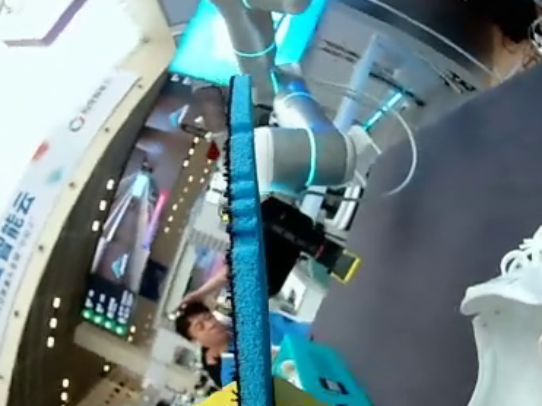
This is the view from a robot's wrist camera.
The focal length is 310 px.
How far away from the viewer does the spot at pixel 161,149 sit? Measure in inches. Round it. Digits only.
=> 264
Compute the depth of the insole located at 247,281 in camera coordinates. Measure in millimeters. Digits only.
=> 63
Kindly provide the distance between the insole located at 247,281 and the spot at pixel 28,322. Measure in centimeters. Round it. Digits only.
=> 709
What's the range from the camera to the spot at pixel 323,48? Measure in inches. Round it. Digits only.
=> 139
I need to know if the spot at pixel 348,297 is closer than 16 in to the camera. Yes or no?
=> No
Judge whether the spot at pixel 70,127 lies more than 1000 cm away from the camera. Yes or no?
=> No
